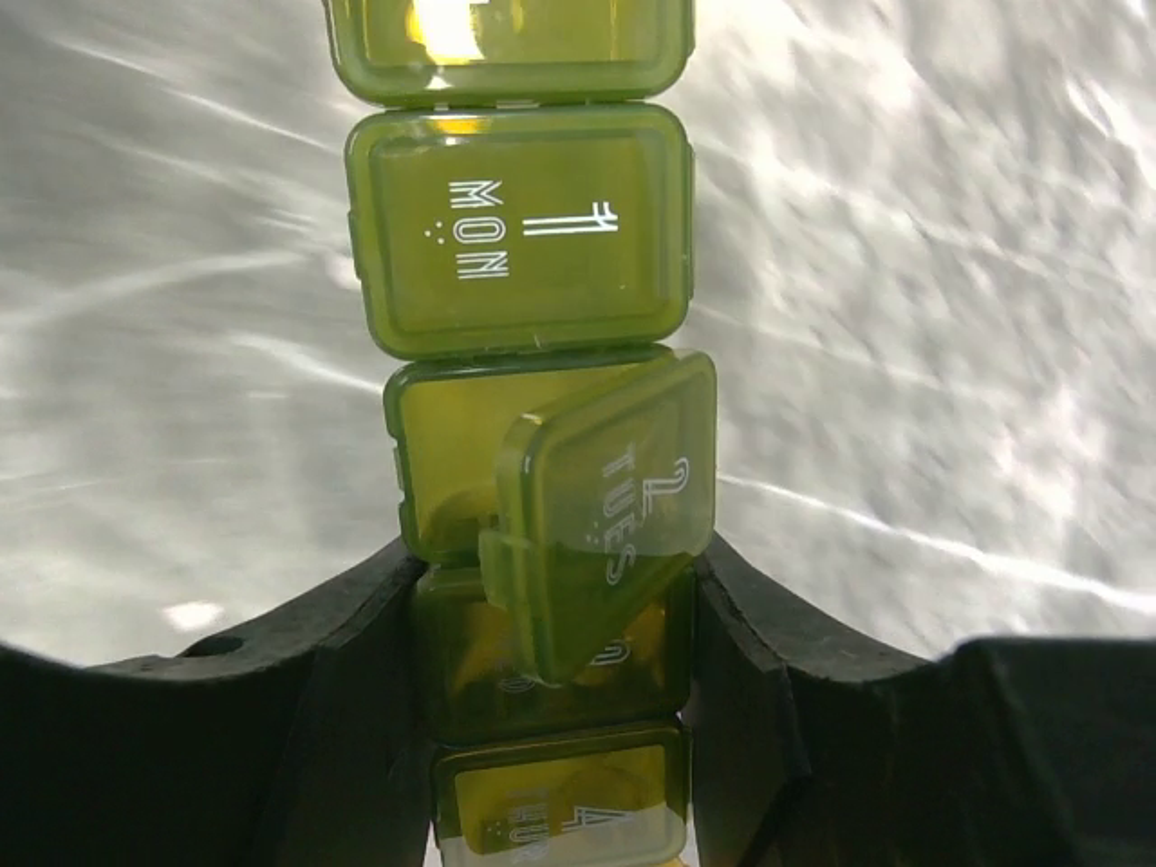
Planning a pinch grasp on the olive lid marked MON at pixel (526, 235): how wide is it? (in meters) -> Roughly 0.028 m.
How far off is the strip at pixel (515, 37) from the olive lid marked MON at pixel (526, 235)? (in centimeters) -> Roughly 2.2 cm.
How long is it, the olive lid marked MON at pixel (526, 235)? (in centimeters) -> Roughly 4.0 cm at its longest.
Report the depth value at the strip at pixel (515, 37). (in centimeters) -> Approximately 7.9 cm.
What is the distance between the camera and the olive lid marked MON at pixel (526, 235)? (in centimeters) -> The olive lid marked MON at pixel (526, 235) sits about 8.4 cm away.
